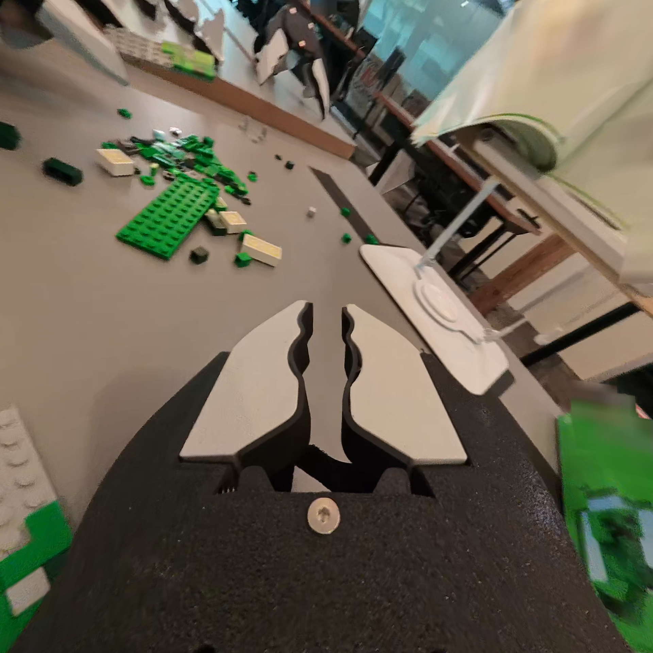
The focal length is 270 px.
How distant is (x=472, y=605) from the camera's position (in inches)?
1.57

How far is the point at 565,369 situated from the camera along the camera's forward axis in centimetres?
286.7

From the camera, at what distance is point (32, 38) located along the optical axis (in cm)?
19.7

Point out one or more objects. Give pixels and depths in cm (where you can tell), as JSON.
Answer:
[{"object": "green box", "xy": [607, 495], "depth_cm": 23.2}, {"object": "open instruction booklet", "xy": [551, 70]}]

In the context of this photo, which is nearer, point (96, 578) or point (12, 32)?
point (96, 578)

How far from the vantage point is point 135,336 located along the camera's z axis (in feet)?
0.484

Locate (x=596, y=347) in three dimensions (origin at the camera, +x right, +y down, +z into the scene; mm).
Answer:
(2766, 215, 2812)

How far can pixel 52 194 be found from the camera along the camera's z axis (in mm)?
171

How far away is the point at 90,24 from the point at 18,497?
0.988 ft

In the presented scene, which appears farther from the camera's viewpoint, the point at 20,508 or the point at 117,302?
the point at 117,302

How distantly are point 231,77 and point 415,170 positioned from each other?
2.133 meters

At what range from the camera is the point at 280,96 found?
1.628ft

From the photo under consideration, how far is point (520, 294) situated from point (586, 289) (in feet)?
1.817

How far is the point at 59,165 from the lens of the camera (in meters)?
0.177

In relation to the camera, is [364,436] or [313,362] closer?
[364,436]

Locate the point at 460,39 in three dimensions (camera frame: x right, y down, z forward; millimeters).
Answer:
(1677, -3600, 3434)

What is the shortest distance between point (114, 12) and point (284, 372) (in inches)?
13.21

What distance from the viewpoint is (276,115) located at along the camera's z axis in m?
0.451
